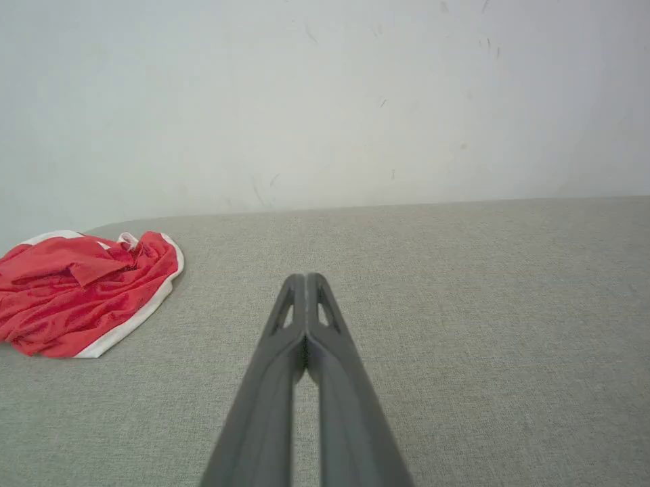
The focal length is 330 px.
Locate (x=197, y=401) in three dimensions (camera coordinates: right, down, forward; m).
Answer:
(-0.095, 0.118, 0.239)

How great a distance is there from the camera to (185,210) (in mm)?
667

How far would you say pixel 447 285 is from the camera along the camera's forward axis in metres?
0.325

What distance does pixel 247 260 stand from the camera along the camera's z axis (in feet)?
1.244

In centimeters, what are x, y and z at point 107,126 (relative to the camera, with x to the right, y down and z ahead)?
(-38.1, -20.5, 57.3)

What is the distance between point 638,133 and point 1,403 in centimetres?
98.9

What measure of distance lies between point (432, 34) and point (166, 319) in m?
0.549

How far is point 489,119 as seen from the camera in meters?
0.594

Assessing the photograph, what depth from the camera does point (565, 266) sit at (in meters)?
0.344

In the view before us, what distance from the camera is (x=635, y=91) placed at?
1.885 ft

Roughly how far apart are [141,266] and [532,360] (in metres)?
0.373

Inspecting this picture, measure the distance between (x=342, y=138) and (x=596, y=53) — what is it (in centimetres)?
43.6

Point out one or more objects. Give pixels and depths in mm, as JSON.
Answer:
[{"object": "garment", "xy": [68, 293], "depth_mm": 289}]

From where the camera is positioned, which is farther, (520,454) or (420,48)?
(420,48)

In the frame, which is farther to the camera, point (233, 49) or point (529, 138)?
point (529, 138)

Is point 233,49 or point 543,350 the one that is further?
point 233,49

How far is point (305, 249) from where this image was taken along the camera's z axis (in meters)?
0.396

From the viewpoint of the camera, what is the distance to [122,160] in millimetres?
607
